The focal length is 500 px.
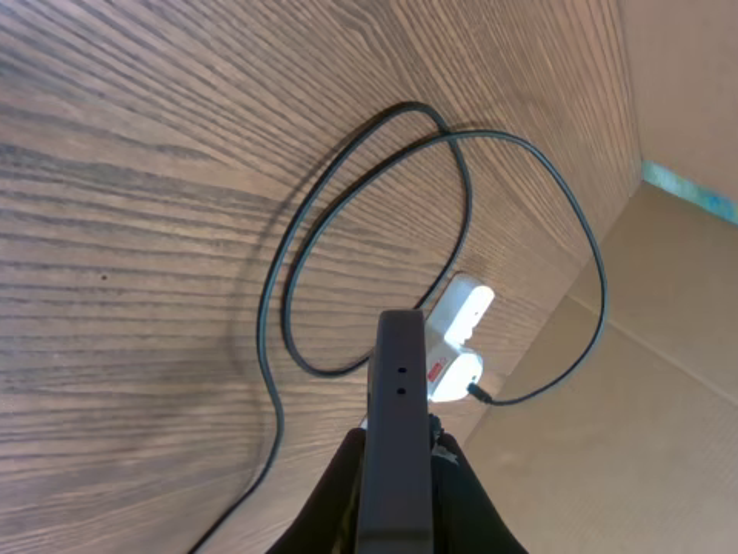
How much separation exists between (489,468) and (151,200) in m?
0.731

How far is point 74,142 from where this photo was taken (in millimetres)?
178

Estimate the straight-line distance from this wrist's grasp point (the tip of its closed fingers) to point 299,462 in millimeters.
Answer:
363

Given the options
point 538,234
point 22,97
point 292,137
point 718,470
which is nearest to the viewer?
point 22,97

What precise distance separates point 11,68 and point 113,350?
124 mm

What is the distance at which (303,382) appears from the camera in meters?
0.364

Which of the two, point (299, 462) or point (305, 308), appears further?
point (299, 462)

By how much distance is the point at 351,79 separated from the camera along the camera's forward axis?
24.4 centimetres

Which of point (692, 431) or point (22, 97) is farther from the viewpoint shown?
point (692, 431)

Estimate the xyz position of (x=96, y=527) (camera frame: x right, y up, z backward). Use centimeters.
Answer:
(-15.4, -14.2, -29.4)

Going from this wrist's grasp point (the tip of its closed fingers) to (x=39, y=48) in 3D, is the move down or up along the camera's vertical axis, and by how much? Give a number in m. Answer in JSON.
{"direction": "up", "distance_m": 0.102}

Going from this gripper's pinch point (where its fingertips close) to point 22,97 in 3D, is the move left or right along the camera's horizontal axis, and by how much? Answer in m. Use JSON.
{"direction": "left", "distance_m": 0.113}

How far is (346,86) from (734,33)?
0.299m

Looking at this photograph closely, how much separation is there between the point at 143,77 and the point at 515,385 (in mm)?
726

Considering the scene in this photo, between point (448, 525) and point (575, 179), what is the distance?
531 mm

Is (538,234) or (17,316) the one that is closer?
(17,316)

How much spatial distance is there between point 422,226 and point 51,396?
23.9 cm

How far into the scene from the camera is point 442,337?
0.440 m

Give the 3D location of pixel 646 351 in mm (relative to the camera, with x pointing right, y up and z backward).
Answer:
(403, -108, -693)

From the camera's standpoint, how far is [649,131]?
1.881ft

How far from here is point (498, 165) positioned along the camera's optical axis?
0.391 meters

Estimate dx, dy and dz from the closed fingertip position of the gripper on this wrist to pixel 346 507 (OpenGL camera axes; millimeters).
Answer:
(-10, 4, 29)

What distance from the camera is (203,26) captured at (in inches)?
7.26

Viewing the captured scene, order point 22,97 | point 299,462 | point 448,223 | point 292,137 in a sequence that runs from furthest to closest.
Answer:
point 299,462 > point 448,223 > point 292,137 > point 22,97

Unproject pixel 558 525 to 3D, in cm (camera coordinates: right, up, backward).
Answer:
(28.3, -37.0, -71.9)

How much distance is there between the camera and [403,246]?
0.358 metres

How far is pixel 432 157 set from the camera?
0.325 meters
